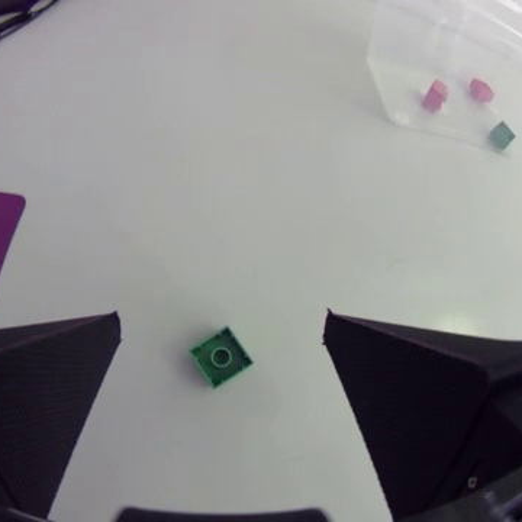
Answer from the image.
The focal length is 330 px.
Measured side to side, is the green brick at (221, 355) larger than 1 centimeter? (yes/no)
yes
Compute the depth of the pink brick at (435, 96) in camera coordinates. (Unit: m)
roughly 0.325 meters
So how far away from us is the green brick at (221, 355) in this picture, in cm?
roughly 22.3 centimeters
